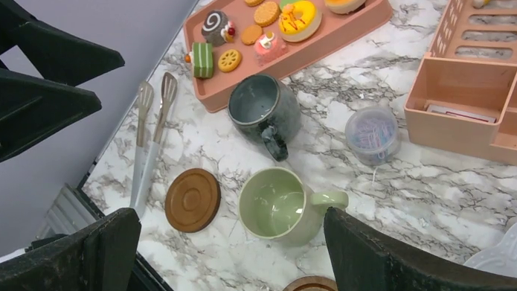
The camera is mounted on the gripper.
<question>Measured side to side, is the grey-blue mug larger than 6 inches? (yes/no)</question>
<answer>No</answer>
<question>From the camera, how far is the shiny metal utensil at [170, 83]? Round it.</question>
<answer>Roughly 27 inches</answer>
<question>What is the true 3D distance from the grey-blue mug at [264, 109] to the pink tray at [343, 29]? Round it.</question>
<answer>Roughly 7 inches</answer>
